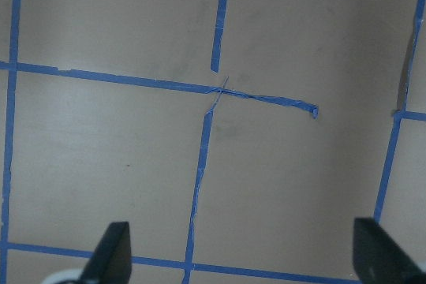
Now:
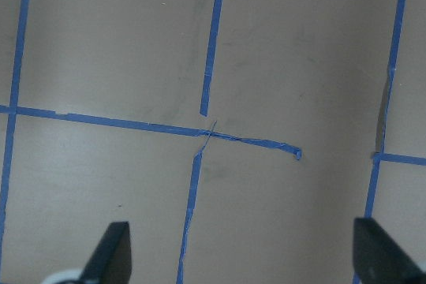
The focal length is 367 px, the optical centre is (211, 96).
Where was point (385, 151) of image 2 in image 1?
[407, 109]
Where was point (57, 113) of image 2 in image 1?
[59, 69]
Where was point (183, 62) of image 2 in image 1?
[192, 14]
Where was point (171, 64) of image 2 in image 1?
[179, 16]
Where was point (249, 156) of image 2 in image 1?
[263, 114]
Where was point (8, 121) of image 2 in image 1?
[8, 77]
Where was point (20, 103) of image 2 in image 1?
[20, 59]
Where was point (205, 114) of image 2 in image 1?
[216, 70]
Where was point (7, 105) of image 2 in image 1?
[7, 61]
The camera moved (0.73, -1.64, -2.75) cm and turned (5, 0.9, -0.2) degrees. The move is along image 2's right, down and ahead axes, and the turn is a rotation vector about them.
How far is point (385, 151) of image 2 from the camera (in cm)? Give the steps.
In image 1: (407, 109)
Lens distortion: small
Corrected for the turn = (407, 109) rotated by (-5, -0.9, 0.2) degrees = (401, 142)
Disparity in x = 401 - 385 = 16 px
Pixels from centre = 401 - 211 = 190 px
Depth = (focal length * move right - pixels from centre * move ahead) / disparity = (367 * 0.73 - 190 * (-2.75)) / 16 = (267.91 - (-522.5)) / 16 = 790.41 / 16 = 49.4 cm
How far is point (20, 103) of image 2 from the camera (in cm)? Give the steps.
In image 1: (20, 59)
Lens distortion: small
Corrected for the turn = (20, 59) rotated by (-5, -0.9, 0.2) degrees = (14, 90)
Disparity in y = 90 - 103 = -13 px
Pixels from centre = 90 - 96 = -6 px
Depth = (focal length * move down - pixels from centre * move ahead) / disparity = (367 * (-1.64) - (-6) * (-2.75)) / (-13) = (-601.88 - 16.5) / (-13) = -618.38 / (-13) = 47.6 cm
